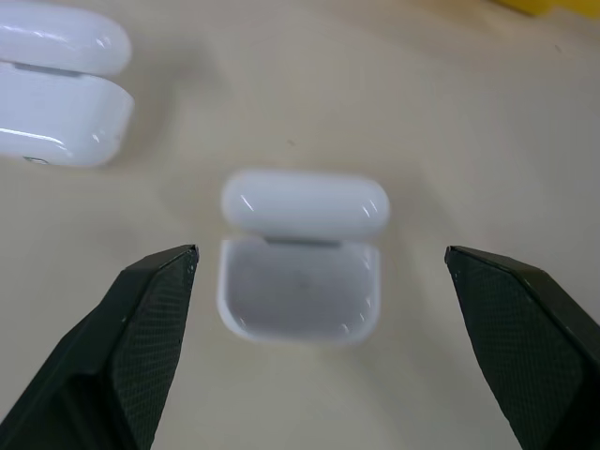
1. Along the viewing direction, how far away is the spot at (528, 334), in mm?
From the lens, the spot at (528, 334) is about 68 millimeters away.
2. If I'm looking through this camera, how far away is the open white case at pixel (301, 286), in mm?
The open white case at pixel (301, 286) appears at a camera distance of 109 millimeters.
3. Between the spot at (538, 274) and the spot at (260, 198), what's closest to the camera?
Looking at the spot at (538, 274) and the spot at (260, 198), what sits nearer the lens is the spot at (538, 274).
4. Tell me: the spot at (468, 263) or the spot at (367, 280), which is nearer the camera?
Of the spot at (468, 263) and the spot at (367, 280), nearest the camera position is the spot at (468, 263).
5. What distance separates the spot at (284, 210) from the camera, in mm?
From where the picture was taken, the spot at (284, 210) is about 106 millimeters away.
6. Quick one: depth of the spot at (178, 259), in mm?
From the viewpoint of this photo, the spot at (178, 259) is 87 millimeters away.
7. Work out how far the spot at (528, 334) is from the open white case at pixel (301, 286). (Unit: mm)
Between the spot at (528, 334) and the open white case at pixel (301, 286), the distance is 59 millimeters.
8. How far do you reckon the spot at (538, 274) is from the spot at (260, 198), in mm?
The distance separating the spot at (538, 274) and the spot at (260, 198) is roughly 70 millimeters.
